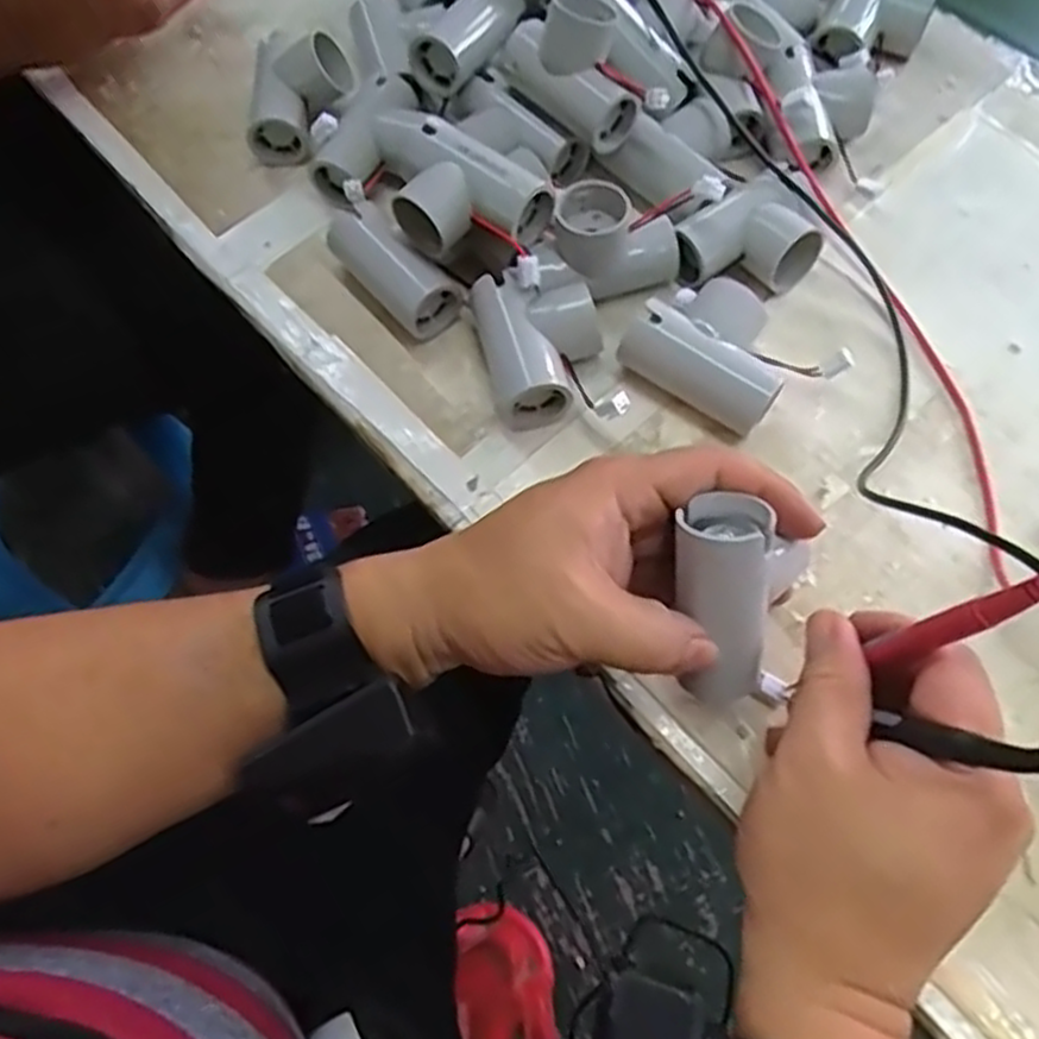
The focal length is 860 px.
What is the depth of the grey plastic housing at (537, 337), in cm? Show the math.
Opposite edges: (517, 256), (558, 417)
Real span ≈ 8.0 cm
Apparent span = √((558 − 517)² + (417 − 256)²) = 166 px
Distance from the camera = focal length × real span / apparent span = 860 × 8.0 / 166 = 41.4 cm
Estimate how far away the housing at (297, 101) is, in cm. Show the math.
Opposite edges: (278, 32), (278, 166)
Real span ≈ 7.6 cm
Apparent span = 166 − 32 = 134 px
Distance from the camera = focal length × real span / apparent span = 860 × 7.6 / 134 = 48.8 cm
